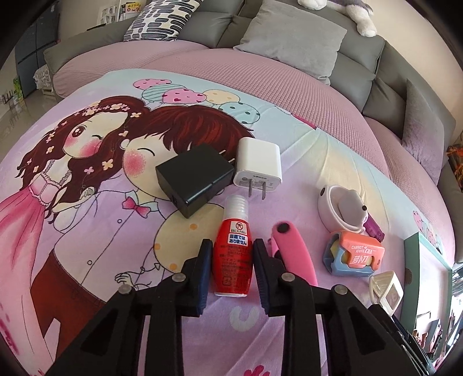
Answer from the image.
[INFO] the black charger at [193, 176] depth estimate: 12.8 cm
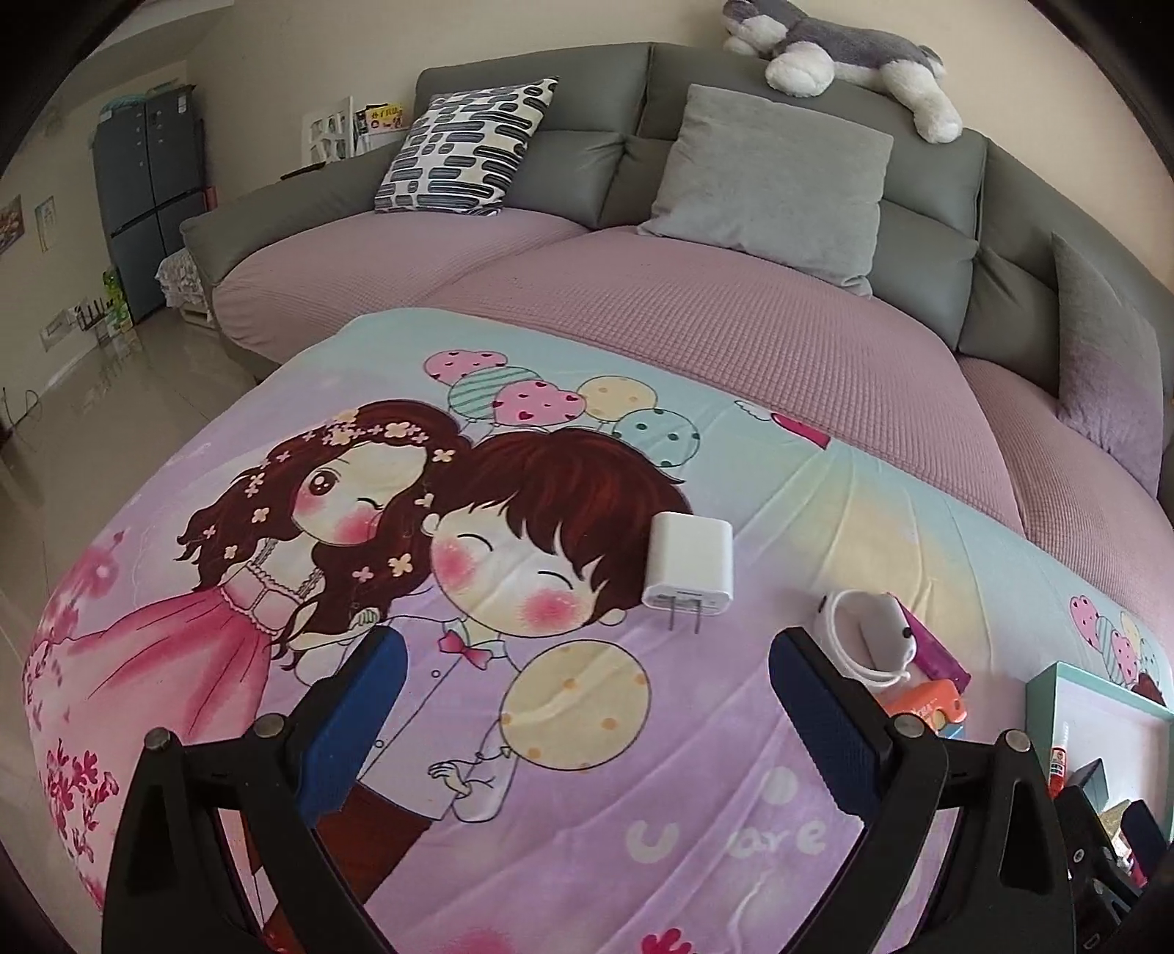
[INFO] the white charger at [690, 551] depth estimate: 21.0 cm
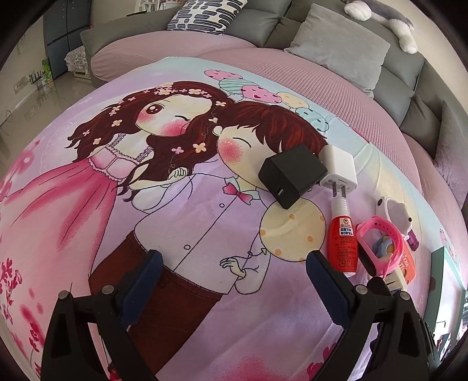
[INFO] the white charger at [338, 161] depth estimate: 16.1 cm
